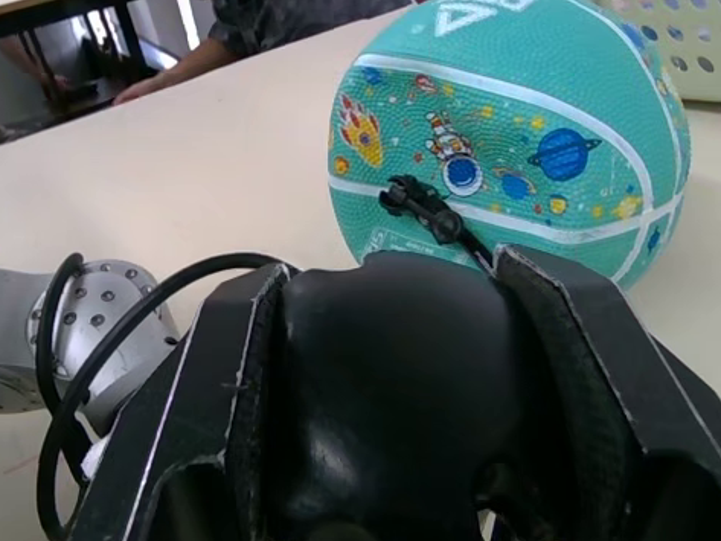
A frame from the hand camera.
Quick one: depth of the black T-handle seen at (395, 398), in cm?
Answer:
7.0 centimetres.
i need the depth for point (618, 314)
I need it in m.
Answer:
0.069 metres.
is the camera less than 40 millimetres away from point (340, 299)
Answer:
No.
